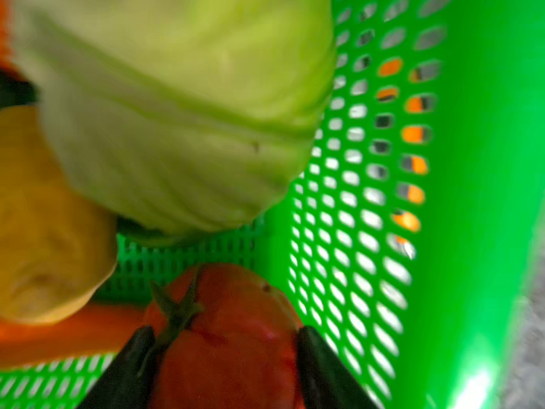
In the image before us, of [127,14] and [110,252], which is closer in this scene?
[127,14]

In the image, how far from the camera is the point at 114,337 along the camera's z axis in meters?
0.130

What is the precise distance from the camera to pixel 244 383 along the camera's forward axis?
7.4cm

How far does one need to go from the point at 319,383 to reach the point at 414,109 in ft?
0.244

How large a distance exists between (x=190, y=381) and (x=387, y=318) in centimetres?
6.3

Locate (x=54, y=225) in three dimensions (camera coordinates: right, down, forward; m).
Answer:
(-0.076, 0.007, 0.079)

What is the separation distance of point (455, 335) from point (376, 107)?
0.206ft

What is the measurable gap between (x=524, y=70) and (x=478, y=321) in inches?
2.11

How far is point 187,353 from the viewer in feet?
0.249

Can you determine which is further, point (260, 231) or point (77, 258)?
point (260, 231)

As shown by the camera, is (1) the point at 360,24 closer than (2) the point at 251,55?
No

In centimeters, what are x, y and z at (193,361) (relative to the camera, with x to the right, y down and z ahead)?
(-2.4, 4.3, 7.5)

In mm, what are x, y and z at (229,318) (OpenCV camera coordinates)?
(-14, 33, 83)

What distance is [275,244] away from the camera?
0.157m

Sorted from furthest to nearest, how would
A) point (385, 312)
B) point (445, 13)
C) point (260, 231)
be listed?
point (260, 231) > point (385, 312) > point (445, 13)

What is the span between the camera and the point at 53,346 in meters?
0.120

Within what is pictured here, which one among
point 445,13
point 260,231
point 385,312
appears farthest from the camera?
point 260,231

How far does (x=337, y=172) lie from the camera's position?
0.110 metres

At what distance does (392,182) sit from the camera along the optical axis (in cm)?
8.6

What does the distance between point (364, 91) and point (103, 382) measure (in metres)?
0.112

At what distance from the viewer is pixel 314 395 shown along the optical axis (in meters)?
0.080

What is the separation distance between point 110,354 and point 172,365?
3.40 inches

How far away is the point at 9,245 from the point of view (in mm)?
76
